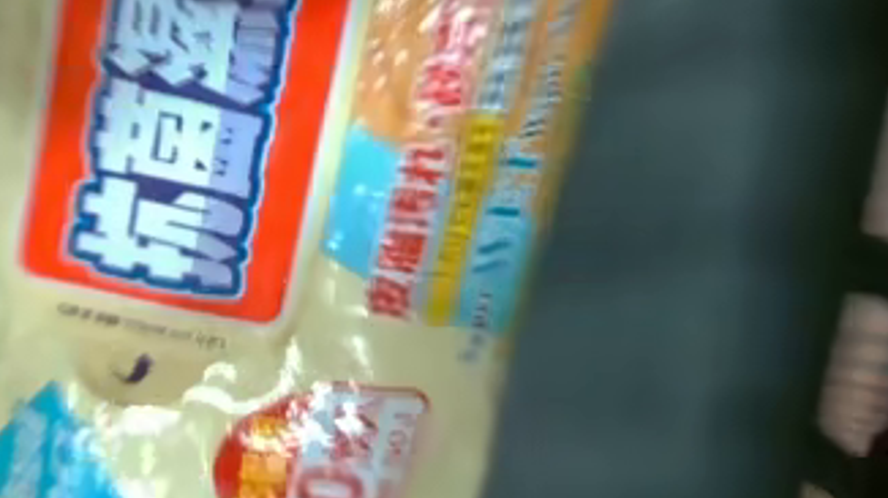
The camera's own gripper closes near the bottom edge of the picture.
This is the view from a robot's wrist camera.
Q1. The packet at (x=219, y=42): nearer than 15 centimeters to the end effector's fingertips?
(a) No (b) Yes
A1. b

